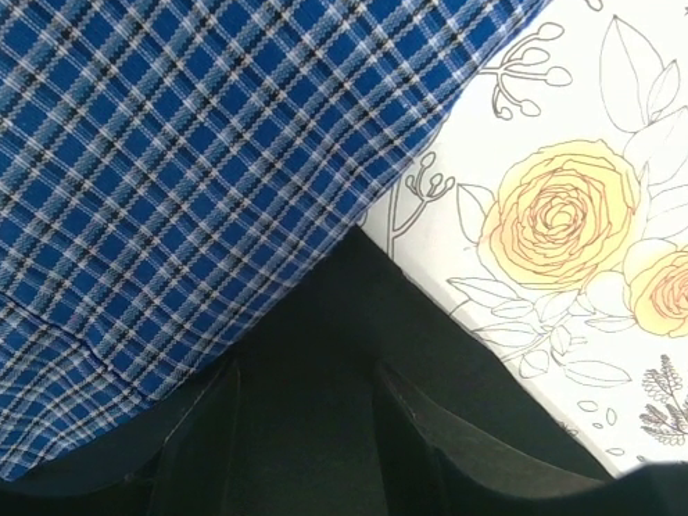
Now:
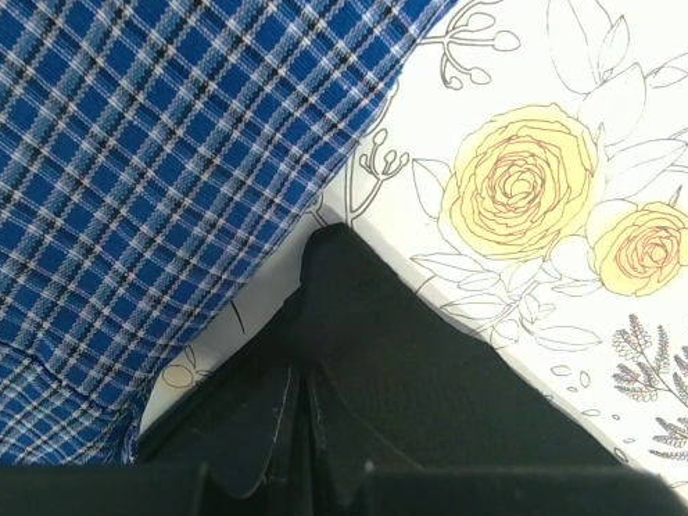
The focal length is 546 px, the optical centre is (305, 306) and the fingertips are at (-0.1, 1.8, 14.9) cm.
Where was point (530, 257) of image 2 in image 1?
[566, 289]
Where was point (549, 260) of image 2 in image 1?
[585, 293]
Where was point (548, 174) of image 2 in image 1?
[590, 208]
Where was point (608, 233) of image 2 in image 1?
[645, 271]
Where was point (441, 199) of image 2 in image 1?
[482, 225]
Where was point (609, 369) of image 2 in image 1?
[637, 409]
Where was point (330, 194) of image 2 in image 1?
[375, 212]
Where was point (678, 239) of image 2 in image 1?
out of view
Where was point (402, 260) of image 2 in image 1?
[439, 282]
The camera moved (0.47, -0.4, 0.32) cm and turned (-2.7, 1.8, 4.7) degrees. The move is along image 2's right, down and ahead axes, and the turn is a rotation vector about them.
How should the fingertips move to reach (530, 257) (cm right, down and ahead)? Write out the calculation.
Same point in image 1: (566, 289)
Lens distortion: small
Corrected for the turn = (566, 289) rotated by (2.7, -1.8, -4.7) degrees = (543, 243)
Parallax in y = 243 − 257 = -14 px
Pixels from centre = 243 − 306 = -63 px
Depth = (focal length × move down − pixels from centre × move ahead) ÷ parallax = (546 × (-0.4) − (-63) × 0.32) ÷ (-14) = (-218.4 − (-20.16)) ÷ (-14) = -198.24 ÷ (-14) = 14.2 cm
Right of the camera = (x − centre x) × depth ÷ focal length = (530 − 305) × 14.2 ÷ 546 = 5.9 cm
Down from the camera = (y − centre y) × depth ÷ focal length = (257 − 306) × 14.2 ÷ 546 = -1.3 cm
From the fingertips = (right, down, depth) − fingertips = (5.9, -1.3, 14.2) − (-0.1, 1.8, 14.9) = (6.0, -3.1, -0.7) cm
Between the fingers? no
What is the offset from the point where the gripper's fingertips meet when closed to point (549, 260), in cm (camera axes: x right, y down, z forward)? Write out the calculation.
Same point in image 1: (585, 293)
Lens distortion: small
Corrected for the turn = (585, 293) rotated by (2.7, -1.8, -4.7) degrees = (562, 246)
Parallax in y = 246 − 260 = -14 px
Pixels from centre = 246 − 306 = -60 px
Depth = (focal length × move down − pixels from centre × move ahead) ÷ parallax = (546 × (-0.4) − (-60) × 0.32) ÷ (-14) = (-218.4 − (-19.2)) ÷ (-14) = -199.2 ÷ (-14) = 14.2 cm
Right of the camera = (x − centre x) × depth ÷ focal length = (549 − 305) × 14.2 ÷ 546 = 6.3 cm
Down from the camera = (y − centre y) × depth ÷ focal length = (260 − 306) × 14.2 ÷ 546 = -1.2 cm
From the fingertips = (right, down, depth) − fingertips = (6.3, -1.2, 14.2) − (-0.1, 1.8, 14.9) = (6.4, -3.0, -0.7) cm
Between the fingers? no
